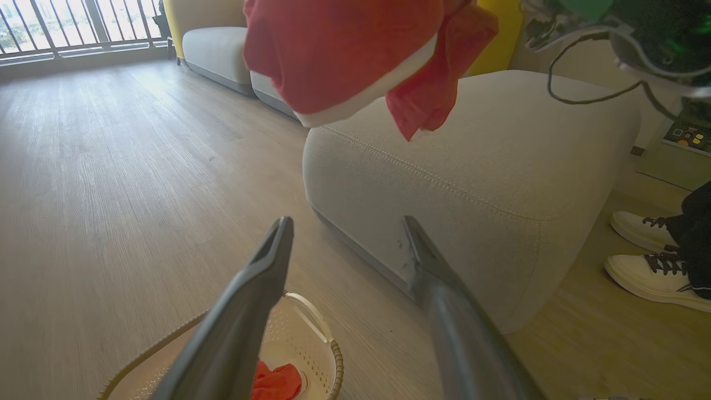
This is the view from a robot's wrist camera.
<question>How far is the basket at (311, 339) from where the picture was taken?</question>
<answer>44.8 centimetres, roughly.</answer>
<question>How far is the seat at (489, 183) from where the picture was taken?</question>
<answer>40.0 centimetres, roughly.</answer>
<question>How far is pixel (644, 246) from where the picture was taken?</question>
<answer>80.0 centimetres, roughly.</answer>
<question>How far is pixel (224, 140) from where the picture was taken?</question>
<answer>129.7 centimetres, roughly.</answer>
